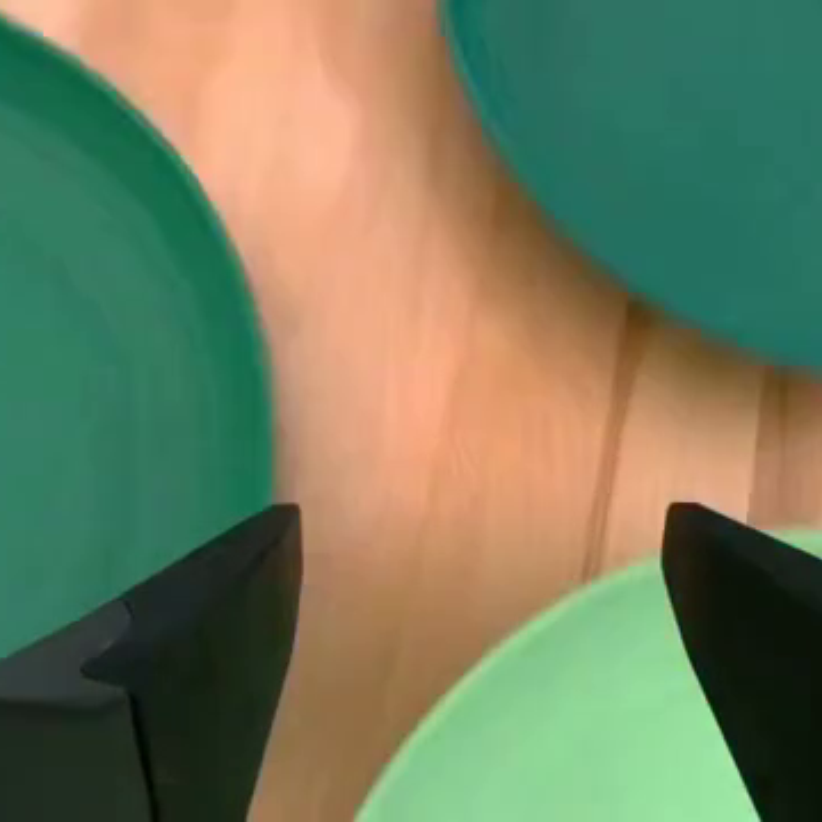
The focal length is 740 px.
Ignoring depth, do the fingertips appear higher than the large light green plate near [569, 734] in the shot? yes
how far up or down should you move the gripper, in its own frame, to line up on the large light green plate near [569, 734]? 0.094 m down
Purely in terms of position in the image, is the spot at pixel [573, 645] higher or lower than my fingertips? lower
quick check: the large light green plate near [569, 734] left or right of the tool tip right
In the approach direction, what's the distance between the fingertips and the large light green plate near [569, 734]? 0.063 m
